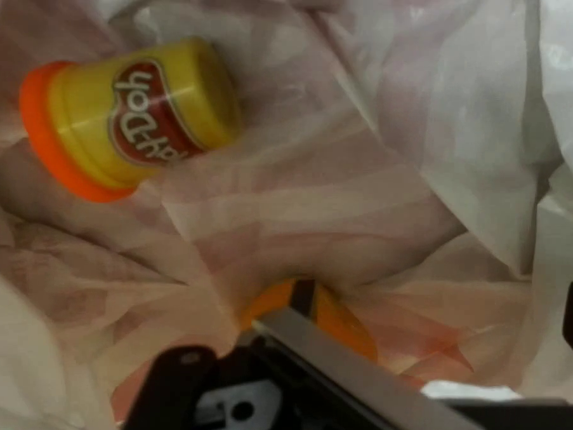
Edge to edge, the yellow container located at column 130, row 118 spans 1.7 in.
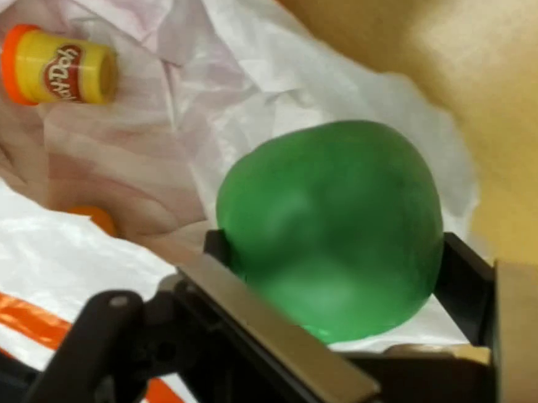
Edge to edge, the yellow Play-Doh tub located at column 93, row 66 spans 1.6 in.
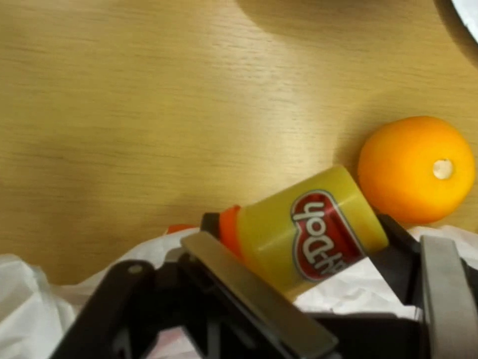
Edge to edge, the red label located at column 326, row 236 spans 0.8 in.
